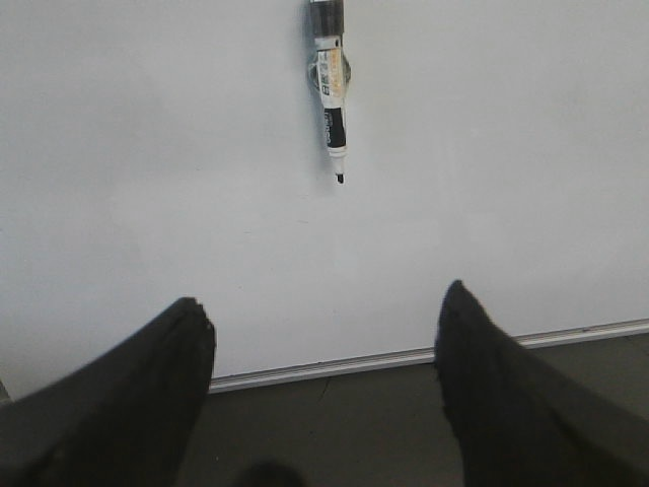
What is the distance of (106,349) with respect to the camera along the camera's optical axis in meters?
0.454

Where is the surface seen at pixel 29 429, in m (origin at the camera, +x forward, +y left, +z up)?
(0.065, 0.038, -0.027)

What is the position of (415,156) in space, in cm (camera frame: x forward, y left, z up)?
(39.5, -7.2, 5.1)

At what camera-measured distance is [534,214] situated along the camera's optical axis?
43.1 cm

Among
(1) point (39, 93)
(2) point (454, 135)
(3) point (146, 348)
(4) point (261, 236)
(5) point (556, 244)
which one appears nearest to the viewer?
(3) point (146, 348)

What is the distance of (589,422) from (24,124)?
388mm

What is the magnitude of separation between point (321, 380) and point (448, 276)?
6.26 inches

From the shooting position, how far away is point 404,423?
447 millimetres

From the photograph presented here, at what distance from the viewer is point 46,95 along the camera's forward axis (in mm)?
345

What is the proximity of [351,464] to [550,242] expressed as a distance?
0.846 feet

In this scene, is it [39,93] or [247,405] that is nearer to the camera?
[39,93]

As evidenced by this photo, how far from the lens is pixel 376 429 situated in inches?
17.47

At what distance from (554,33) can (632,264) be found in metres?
0.235

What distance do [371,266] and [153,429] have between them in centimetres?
36.1

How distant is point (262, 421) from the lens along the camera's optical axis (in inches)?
17.78

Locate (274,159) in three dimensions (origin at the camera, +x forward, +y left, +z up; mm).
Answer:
(384, 39, 47)

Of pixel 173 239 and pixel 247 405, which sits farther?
pixel 247 405

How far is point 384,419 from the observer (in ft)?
1.481

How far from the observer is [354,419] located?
452 millimetres

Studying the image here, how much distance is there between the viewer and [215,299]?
1.448ft

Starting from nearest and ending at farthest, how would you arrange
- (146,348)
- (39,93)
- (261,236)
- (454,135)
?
(146,348) < (39,93) < (454,135) < (261,236)

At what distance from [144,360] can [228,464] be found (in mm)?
382

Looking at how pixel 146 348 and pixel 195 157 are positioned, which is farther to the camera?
pixel 195 157
